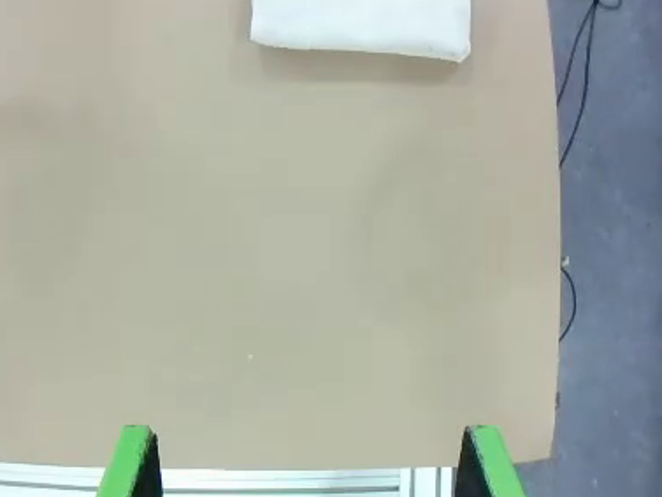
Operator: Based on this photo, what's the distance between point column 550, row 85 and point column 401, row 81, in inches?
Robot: ~5.4 inches
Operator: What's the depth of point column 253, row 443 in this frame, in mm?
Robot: About 533 millimeters.
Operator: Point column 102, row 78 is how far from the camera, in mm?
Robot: That's 525 millimeters.
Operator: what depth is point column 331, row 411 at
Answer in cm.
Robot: Point column 331, row 411 sits about 53.5 centimeters away.
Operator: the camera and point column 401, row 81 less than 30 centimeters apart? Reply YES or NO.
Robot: NO
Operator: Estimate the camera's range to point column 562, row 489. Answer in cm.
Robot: 145.8 centimeters.
